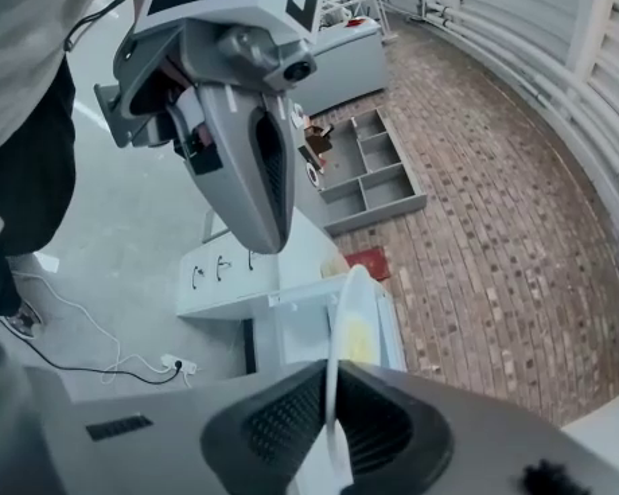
farther one between the surface at [292, 396] and the plate at [338, 319]:
The plate at [338, 319].
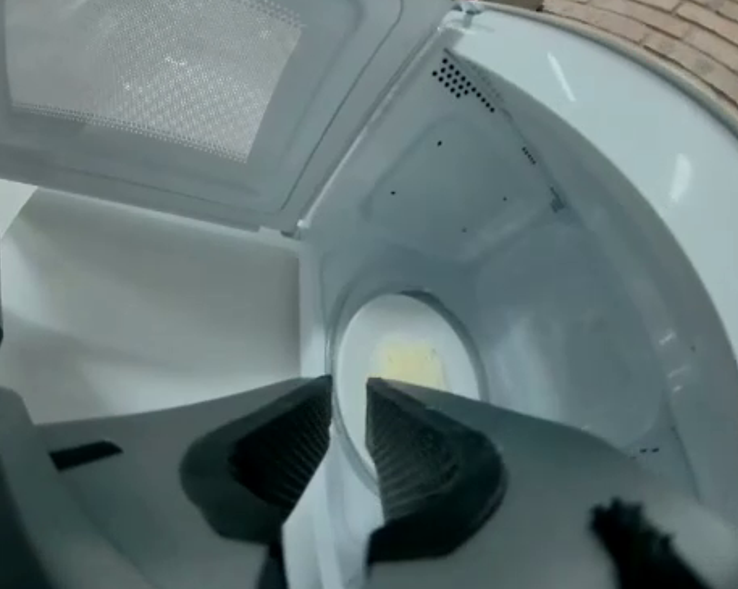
farther one between the surface at [302, 401] and the surface at [333, 171]:
The surface at [333, 171].
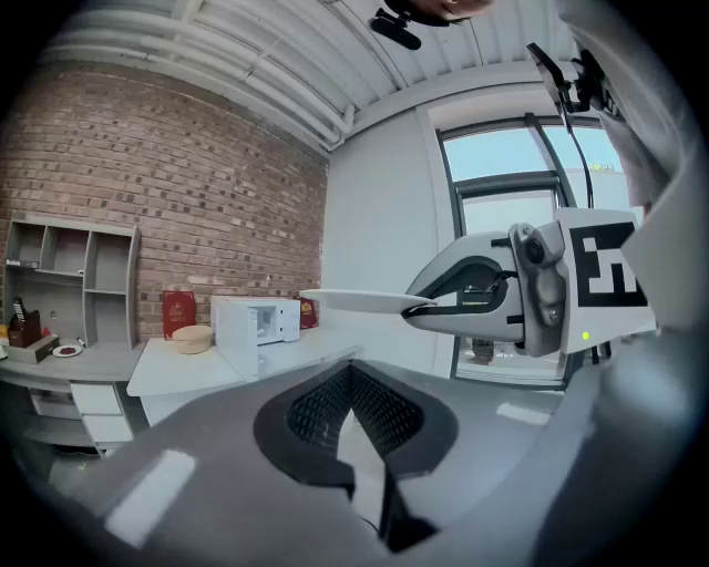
farther one between the white counter at [310, 352] and the surface at [288, 255]:
The surface at [288, 255].
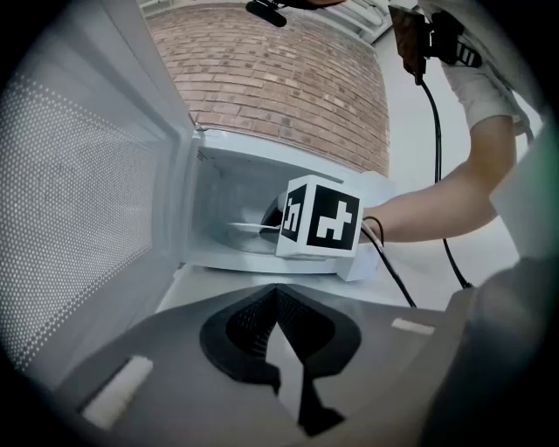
farther one between the surface at [329, 229] and the surface at [276, 232]:
The surface at [276, 232].
